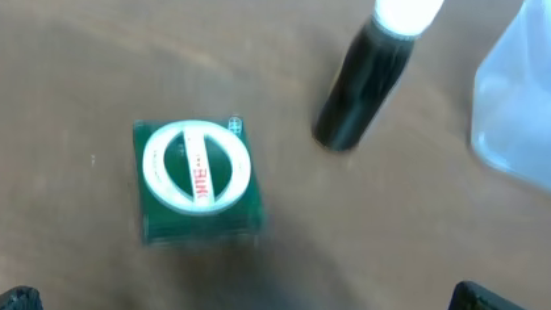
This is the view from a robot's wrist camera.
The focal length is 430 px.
<question>Give the pixel coordinates of the small green box.</question>
<answer>(x=195, y=180)</answer>
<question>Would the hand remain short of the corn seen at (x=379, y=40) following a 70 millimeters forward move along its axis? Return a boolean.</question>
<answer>I can't tell, because I don't see any corn.</answer>
